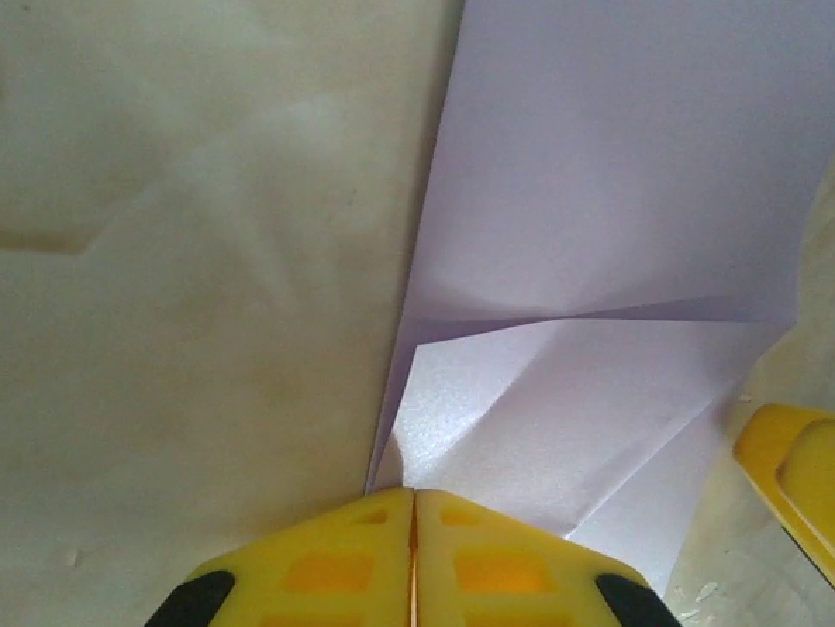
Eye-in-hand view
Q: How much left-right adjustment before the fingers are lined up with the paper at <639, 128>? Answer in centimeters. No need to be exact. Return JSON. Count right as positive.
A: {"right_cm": 4}
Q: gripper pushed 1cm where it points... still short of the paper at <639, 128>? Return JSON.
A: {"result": true}
